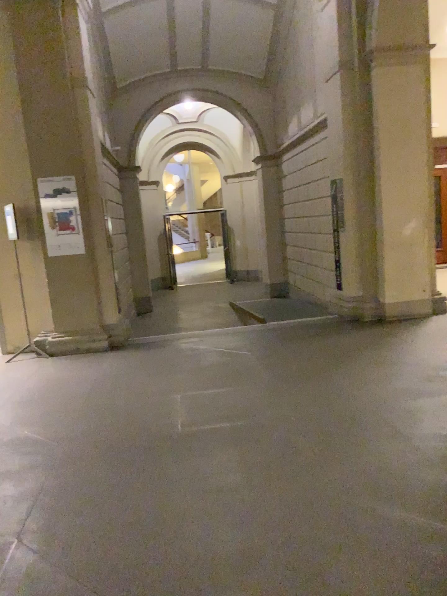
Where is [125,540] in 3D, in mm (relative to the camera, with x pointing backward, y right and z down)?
(-2285, -447, 1150)

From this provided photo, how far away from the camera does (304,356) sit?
490 centimetres

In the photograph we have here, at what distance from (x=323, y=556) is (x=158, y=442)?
4.83ft

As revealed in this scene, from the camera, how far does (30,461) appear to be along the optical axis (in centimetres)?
315

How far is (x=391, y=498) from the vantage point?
242 cm

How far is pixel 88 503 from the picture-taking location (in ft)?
8.57

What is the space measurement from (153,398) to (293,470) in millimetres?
1653

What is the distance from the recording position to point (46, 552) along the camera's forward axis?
225 centimetres

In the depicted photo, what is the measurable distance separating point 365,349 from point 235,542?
3.14 metres

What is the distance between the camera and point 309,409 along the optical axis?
11.8 ft

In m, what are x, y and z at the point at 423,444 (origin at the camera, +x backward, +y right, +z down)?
(-2.91, 1.18, 0.90)

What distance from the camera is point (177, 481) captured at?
2752 millimetres

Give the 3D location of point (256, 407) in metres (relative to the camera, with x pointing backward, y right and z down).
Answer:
(-3.72, 0.25, 0.87)

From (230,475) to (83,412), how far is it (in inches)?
63.3

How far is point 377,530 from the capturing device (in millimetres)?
2189

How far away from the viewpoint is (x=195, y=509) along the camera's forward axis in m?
2.47
